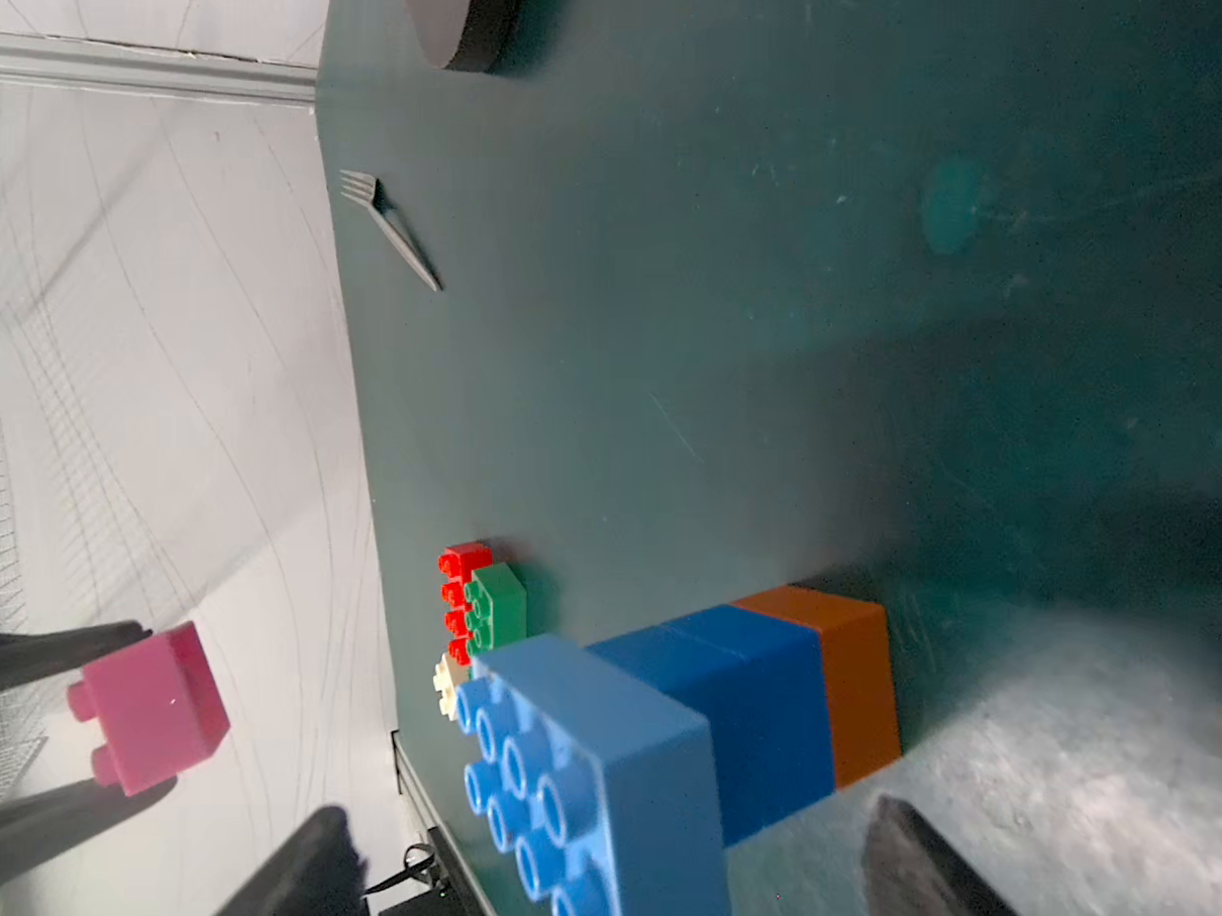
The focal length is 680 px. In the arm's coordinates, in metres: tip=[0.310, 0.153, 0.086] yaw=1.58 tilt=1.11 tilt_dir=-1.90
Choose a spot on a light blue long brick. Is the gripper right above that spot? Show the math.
Light blue long brick: at (594, 801)
Spot straight below the gripper: (592, 852)
Gap right in the picture ≈ 0.000 m
Gap up in the picture ≈ 0.007 m
Picture right, in the arm's axes = (cos(yaw), sin(yaw)) = (cos(1.58), sin(1.58)) = (-0.009, 1.000)
Picture up, in the arm's axes = (-sin(yaw), cos(yaw)) = (-1.000, -0.009)
Move = gap right · picture right + gap up · picture up = 0.000 · (-0.009, 1.000) + 0.007 · (-1.000, -0.009) = (-0.007, 0.000) m
Goal = tip + move = (0.310, 0.153) + (-0.007, 0.000) = (0.303, 0.153) m
Length of the move = √((-0.007)² + 0.000²) = 0.007 m
Lined up (within 0.02 m)? 0.007 < 0.02, so yes
